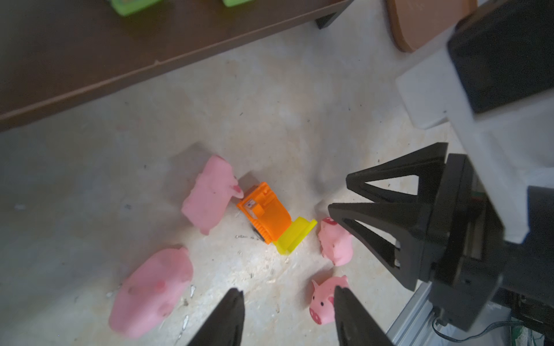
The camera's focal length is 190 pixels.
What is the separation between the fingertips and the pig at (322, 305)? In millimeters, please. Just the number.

105

